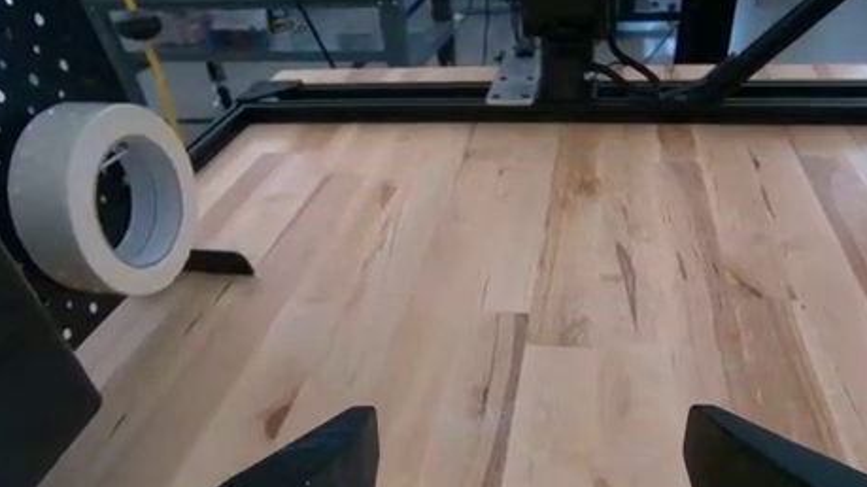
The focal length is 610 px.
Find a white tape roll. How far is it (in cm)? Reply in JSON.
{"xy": [68, 140], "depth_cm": 32.7}
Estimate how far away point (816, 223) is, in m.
0.473
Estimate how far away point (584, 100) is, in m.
0.644
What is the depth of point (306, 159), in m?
0.618
